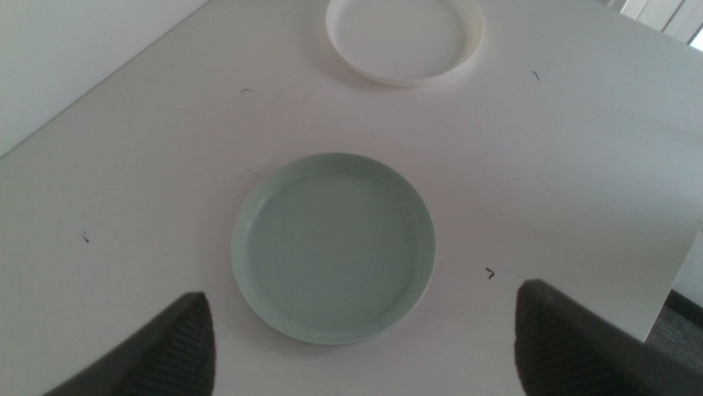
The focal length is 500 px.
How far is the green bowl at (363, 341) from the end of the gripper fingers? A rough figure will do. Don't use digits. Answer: Thirteen inches.
